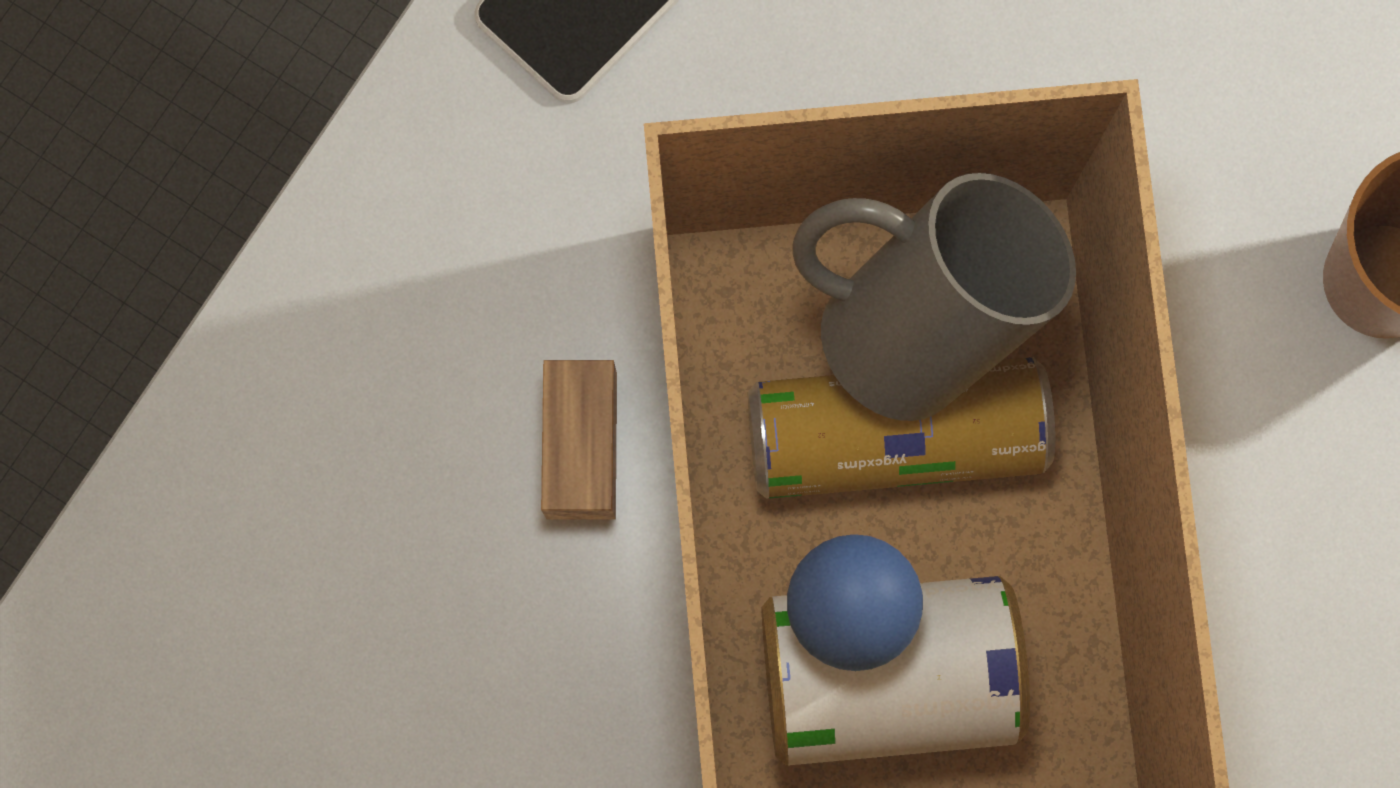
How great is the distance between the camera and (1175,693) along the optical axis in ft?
3.109

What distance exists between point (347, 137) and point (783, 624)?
0.322 m

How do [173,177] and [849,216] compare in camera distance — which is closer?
[849,216]

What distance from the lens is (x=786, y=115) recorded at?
3.069 feet

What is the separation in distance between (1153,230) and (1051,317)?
0.055 meters

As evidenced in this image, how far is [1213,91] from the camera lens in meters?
1.112

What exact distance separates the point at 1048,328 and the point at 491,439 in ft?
0.872

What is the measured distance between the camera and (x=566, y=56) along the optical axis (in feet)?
3.640

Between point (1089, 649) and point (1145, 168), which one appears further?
point (1089, 649)

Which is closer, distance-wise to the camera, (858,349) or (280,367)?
(858,349)

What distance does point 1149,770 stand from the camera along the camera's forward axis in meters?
1.020

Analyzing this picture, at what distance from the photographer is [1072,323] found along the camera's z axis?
109.0cm

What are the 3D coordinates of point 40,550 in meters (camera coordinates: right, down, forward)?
(-0.306, 0.073, 1.078)

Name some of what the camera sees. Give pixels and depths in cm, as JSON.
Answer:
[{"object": "block", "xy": [579, 440], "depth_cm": 104.9}, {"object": "can", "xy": [886, 452], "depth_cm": 103.0}]

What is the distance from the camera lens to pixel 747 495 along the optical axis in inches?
42.40

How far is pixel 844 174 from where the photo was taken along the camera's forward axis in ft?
3.347

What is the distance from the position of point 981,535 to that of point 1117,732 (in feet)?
0.354

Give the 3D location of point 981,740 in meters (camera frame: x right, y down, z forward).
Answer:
(0.122, 0.150, 1.006)
